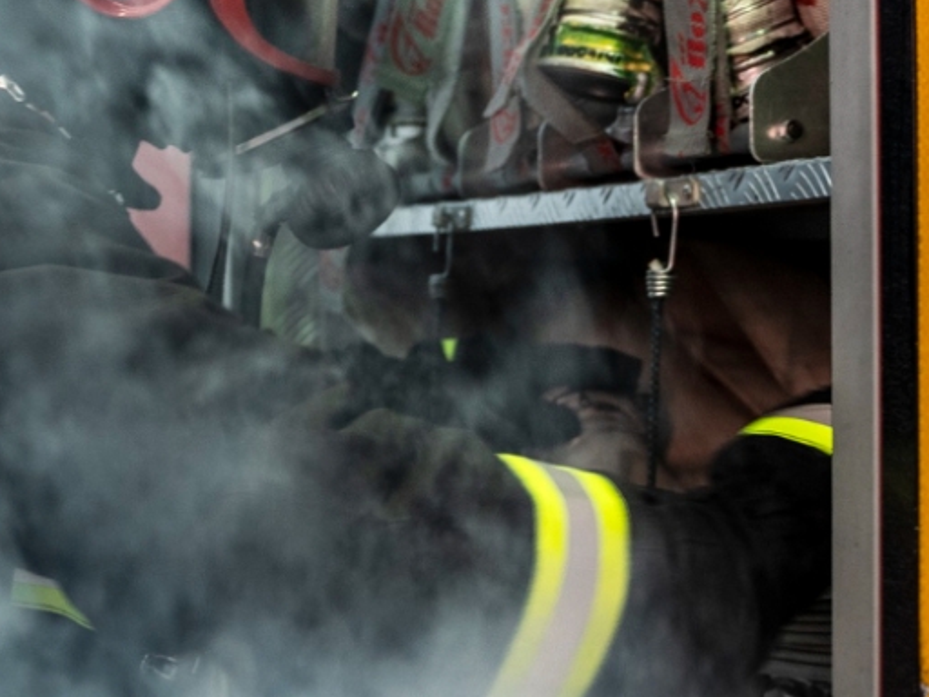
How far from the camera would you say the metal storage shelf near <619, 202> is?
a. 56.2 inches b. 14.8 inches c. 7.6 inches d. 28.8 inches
a
